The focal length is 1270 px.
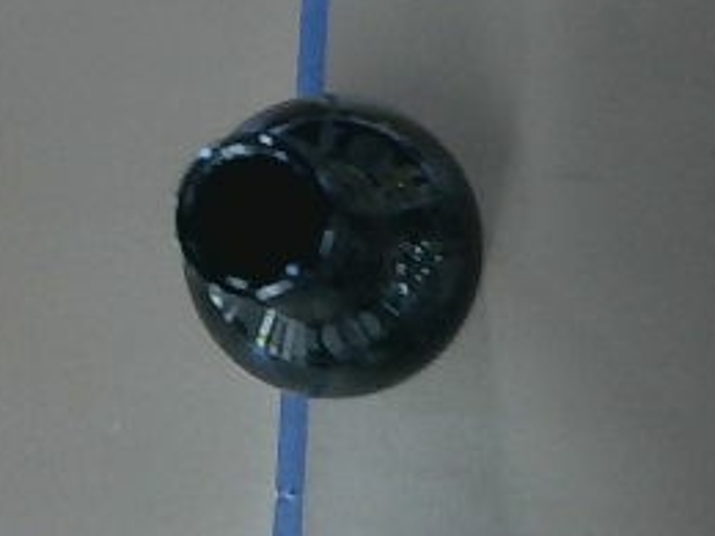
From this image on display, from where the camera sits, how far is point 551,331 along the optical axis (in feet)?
1.456

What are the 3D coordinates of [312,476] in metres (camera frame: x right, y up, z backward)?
(-0.016, -0.072, -0.452)

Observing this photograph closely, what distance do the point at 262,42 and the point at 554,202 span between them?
0.120m

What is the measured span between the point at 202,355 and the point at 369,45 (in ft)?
0.414

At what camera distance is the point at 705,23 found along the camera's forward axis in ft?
1.447

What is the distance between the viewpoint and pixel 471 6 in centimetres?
45.1

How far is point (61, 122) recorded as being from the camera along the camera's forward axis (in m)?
0.467

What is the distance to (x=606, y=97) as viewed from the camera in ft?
1.457

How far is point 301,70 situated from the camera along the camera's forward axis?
0.457 meters

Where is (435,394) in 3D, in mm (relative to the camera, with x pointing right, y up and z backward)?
(27, -43, -448)

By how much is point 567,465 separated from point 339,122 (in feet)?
0.609

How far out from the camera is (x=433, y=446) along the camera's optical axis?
44.7 cm

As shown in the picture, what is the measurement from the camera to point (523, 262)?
446 mm

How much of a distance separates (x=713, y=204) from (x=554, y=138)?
0.059 m

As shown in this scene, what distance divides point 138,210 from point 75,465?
0.305 feet

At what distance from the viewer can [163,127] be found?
0.463 metres

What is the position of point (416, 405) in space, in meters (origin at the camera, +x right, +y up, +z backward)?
(0.020, -0.047, -0.448)
